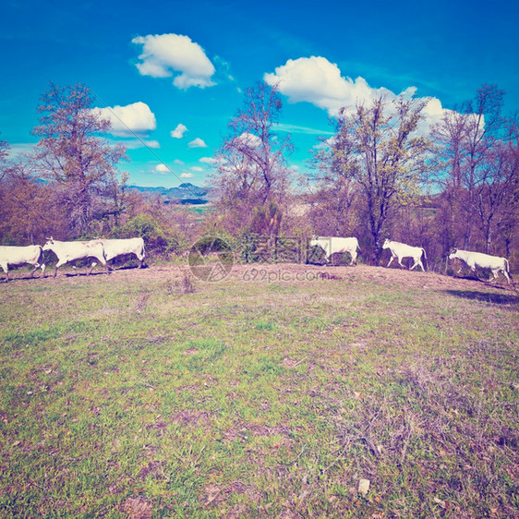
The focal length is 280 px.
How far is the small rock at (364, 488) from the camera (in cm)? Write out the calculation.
Edges: (364, 478), (364, 495)
Physical size ≈ 18.5 cm
Size in the image = 495 - 478 = 17 px
Distance from the camera = focal length × physical size / size in the image = 280 × 18.5 / 17 = 304.7 cm
